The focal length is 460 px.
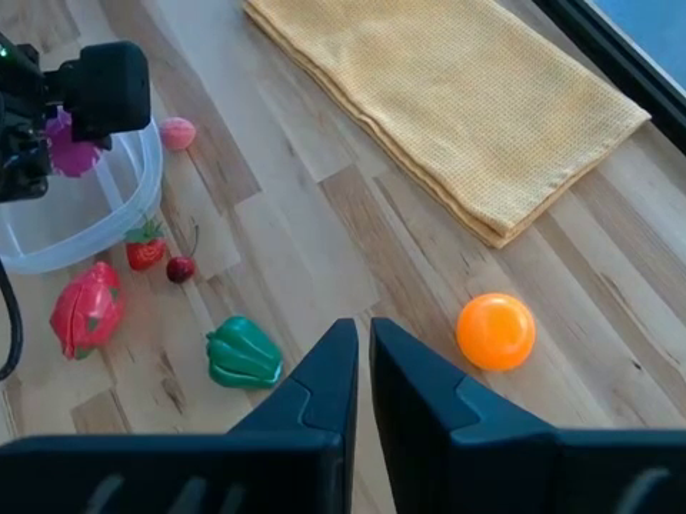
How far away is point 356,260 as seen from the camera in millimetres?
393

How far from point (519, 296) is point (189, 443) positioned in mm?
375

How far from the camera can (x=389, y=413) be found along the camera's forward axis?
8.5cm

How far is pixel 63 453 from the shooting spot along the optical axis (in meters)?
0.03

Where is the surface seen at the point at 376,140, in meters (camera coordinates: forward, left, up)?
(0.432, -0.030, 0.107)

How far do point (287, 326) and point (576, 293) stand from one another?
0.757ft

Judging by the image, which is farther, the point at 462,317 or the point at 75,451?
the point at 462,317

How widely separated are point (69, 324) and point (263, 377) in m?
0.15

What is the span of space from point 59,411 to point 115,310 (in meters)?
0.09

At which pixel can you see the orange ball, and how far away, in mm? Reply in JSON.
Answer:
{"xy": [496, 329], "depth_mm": 337}

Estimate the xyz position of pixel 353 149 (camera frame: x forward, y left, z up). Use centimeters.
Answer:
(43.2, -0.9, 9.9)

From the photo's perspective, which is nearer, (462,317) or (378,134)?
(462,317)

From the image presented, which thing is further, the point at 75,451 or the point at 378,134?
the point at 378,134

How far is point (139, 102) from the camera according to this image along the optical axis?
294 mm

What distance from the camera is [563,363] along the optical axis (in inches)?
14.10

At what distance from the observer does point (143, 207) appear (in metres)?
0.38

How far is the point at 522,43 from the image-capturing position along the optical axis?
0.46 meters

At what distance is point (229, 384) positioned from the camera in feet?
1.15
